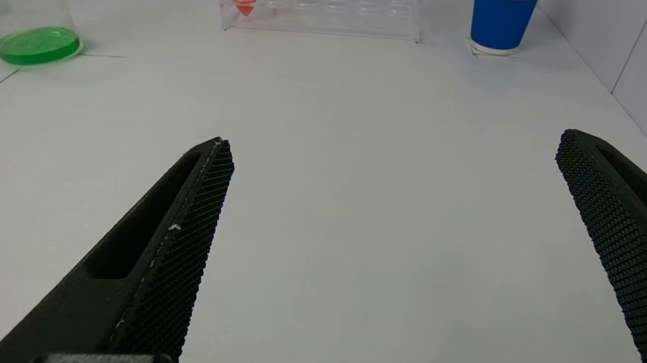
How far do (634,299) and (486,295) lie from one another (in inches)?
6.66

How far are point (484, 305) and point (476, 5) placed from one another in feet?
1.188

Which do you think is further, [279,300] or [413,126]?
[413,126]

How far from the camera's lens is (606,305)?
0.238 m

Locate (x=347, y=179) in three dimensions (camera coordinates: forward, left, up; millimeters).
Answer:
(320, -18, 2)

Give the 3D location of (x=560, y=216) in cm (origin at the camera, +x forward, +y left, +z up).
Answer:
(29.1, -16.7, -2.5)

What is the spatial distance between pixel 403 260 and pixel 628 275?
181 mm

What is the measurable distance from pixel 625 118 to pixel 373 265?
1.012 ft

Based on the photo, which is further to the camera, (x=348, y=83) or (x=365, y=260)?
(x=348, y=83)

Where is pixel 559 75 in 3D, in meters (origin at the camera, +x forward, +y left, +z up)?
(0.449, -0.259, 0.116)

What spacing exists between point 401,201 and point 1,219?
0.850 ft

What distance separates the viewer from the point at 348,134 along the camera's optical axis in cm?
36.4

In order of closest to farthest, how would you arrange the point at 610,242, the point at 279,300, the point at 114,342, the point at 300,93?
the point at 114,342 → the point at 610,242 → the point at 279,300 → the point at 300,93

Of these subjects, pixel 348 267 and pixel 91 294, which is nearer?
pixel 91 294

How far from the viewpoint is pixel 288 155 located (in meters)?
0.342

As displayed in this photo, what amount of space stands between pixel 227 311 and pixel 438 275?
122 millimetres

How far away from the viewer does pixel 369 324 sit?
0.232 meters

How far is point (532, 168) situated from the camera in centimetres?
33.0

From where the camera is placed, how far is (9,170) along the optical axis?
328 millimetres

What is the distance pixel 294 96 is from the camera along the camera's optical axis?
1.337 ft

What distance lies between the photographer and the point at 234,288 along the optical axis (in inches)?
9.88

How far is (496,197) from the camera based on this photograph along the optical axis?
305 millimetres

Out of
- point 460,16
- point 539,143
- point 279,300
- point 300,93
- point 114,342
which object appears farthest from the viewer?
point 460,16
